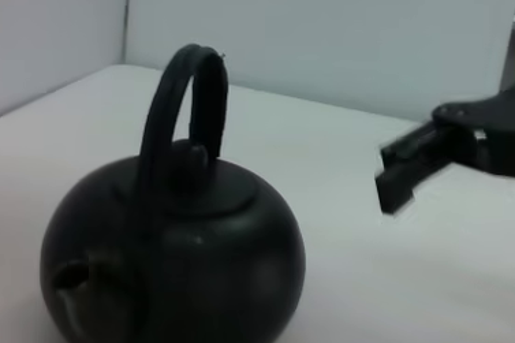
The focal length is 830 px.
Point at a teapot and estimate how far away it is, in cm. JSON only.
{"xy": [176, 269], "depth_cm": 37.5}
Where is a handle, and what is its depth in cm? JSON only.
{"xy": [209, 101], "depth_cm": 44.3}
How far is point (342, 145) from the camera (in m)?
0.749
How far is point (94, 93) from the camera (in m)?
0.812
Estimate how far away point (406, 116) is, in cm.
85.3
